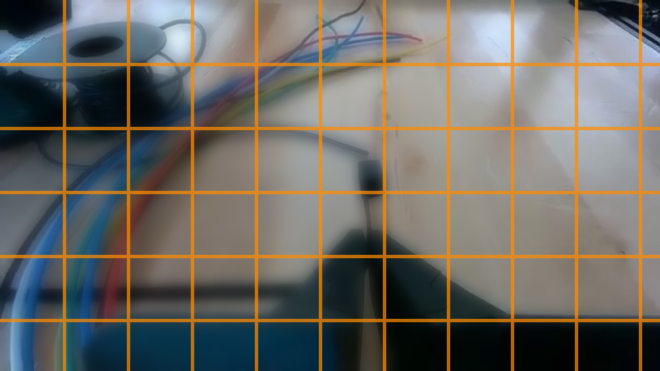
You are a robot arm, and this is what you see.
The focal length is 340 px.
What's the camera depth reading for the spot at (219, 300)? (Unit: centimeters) approx. 11.4 cm
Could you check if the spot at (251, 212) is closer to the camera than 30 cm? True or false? true
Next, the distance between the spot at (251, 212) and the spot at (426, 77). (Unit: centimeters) approx. 15.9 cm
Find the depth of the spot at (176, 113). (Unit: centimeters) approx. 18.6 cm
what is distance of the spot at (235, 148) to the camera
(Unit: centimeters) approx. 17.1 cm
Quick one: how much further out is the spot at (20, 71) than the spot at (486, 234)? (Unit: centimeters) approx. 2.6 cm
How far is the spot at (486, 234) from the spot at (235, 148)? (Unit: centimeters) approx. 12.4 cm
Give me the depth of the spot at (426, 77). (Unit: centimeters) approx. 23.0 cm
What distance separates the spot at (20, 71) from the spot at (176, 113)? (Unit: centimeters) approx. 7.2 cm
